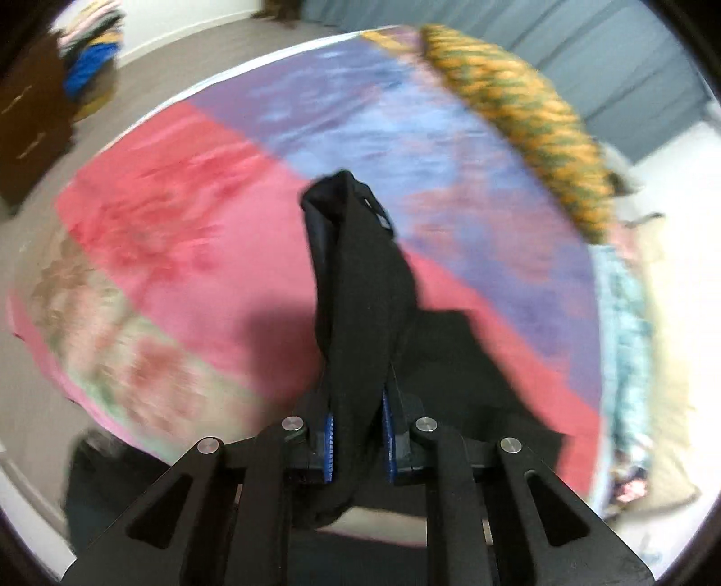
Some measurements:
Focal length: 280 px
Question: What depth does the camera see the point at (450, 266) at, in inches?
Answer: 15.3 in

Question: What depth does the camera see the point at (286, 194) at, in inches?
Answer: 11.9 in

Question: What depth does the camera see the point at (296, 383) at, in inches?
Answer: 9.5 in

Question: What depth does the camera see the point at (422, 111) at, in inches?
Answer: 20.6 in

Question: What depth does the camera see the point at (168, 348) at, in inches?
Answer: 7.7 in

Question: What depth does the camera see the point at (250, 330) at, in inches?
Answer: 9.4 in

